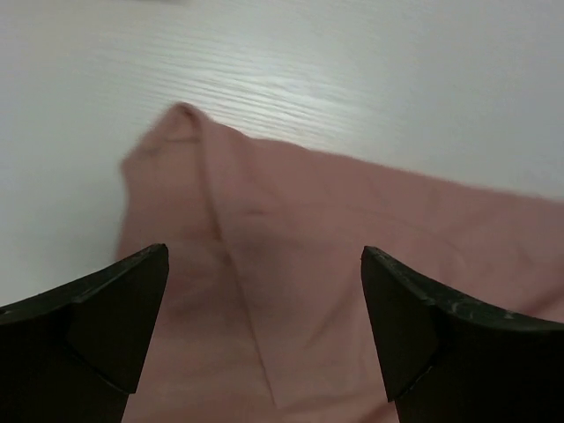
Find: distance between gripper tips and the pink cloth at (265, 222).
Around 12.1 cm
